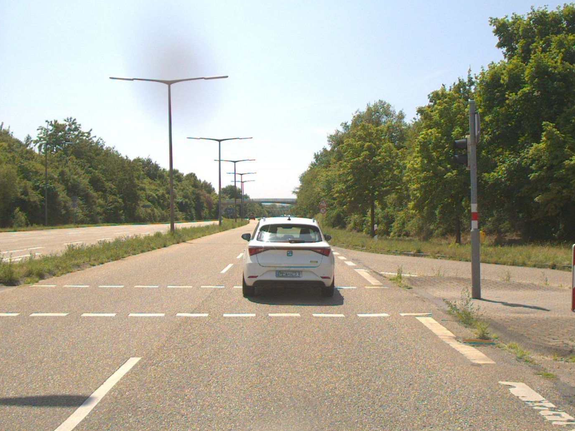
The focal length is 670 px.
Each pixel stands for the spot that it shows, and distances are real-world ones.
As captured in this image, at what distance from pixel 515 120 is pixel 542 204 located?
13.6ft

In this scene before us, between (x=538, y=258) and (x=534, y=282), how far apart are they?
645 centimetres

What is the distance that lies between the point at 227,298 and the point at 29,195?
6208cm

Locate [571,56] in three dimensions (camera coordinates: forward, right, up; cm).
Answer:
(3015, 1284, 687)

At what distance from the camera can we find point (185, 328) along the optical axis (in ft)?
29.3

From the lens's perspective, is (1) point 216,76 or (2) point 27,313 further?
(1) point 216,76

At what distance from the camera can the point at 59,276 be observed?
16.1 m

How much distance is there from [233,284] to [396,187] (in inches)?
1153

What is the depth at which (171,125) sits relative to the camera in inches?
1540

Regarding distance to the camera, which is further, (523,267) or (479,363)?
(523,267)

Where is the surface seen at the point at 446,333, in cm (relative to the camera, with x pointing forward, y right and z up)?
(875, 207, -146)

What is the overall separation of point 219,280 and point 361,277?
3.53m

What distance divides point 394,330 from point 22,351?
4616mm

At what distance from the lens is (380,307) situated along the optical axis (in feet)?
36.6

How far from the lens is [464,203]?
3637cm

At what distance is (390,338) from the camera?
27.4ft

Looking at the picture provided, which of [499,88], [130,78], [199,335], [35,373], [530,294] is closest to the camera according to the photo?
[35,373]

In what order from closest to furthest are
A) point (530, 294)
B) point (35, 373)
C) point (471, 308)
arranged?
point (35, 373), point (471, 308), point (530, 294)

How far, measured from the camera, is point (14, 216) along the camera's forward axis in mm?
67680

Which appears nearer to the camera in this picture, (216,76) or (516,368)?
(516,368)

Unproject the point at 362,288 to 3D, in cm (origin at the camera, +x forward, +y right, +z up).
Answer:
(1401, 157, -145)

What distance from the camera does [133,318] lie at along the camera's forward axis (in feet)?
32.1

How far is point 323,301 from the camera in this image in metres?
11.9
